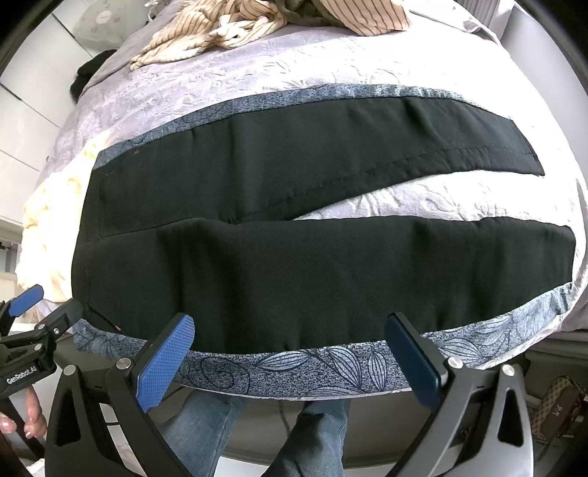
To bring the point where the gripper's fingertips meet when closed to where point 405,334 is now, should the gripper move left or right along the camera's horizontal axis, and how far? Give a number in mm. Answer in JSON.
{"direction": "right", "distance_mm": 48}

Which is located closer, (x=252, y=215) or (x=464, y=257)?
(x=464, y=257)

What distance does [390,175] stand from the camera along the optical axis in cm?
21.2

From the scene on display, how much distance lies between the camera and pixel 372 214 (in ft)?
0.688

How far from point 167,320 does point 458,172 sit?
359 millimetres

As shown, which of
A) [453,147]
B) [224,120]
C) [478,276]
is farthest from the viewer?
[224,120]

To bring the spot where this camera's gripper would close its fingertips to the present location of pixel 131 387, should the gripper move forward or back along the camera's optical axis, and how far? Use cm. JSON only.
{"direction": "back", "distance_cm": 7.5}

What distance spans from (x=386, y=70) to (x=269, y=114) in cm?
20.2

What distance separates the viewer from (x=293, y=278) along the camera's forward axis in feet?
0.615

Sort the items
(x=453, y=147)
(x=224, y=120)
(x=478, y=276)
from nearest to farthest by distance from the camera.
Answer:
(x=478, y=276) < (x=453, y=147) < (x=224, y=120)

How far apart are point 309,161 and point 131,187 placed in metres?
0.249

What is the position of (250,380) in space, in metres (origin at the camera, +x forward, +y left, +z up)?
(0.192, 0.038, -0.127)

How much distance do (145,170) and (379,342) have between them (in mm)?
353

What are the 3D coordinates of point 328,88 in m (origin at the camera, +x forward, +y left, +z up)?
(0.252, -0.054, 0.224)

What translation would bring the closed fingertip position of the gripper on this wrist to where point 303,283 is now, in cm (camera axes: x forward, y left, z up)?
(5.8, -1.0, 0.9)

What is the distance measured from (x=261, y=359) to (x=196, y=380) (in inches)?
3.42

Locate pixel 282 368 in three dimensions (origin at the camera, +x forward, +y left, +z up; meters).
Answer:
(0.188, 0.006, -0.109)

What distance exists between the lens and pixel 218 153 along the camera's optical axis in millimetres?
250

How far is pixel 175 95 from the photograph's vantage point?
304 millimetres

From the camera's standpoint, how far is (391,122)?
0.232 meters

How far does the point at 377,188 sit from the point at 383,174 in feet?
0.060

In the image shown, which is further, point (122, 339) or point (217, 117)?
point (217, 117)

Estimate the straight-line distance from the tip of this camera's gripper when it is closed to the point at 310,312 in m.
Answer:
0.062

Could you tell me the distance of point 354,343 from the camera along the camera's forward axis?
183 mm

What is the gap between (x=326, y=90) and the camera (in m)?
0.253

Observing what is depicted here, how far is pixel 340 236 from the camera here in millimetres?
189

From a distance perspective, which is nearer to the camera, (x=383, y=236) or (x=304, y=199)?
(x=383, y=236)
